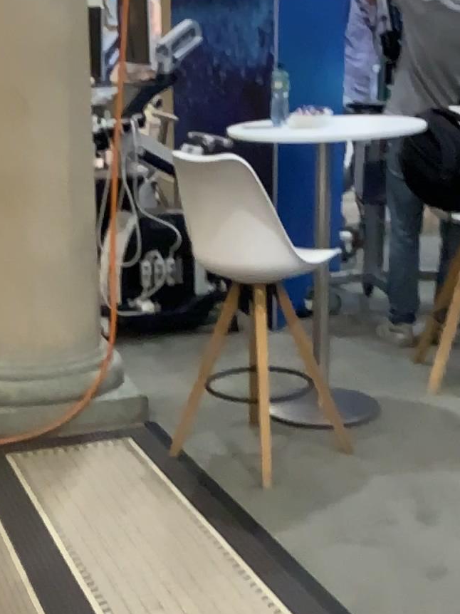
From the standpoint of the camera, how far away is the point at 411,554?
3.29 m

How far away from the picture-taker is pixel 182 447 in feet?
13.6

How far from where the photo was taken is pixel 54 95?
4.14 metres

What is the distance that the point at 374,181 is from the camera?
15.4ft

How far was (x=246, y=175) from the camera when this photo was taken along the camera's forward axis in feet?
12.1

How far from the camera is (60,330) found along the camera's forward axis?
14.1 ft

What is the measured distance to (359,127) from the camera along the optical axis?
4091 mm

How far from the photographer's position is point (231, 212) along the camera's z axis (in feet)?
12.0

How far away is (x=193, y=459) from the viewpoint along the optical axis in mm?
4030
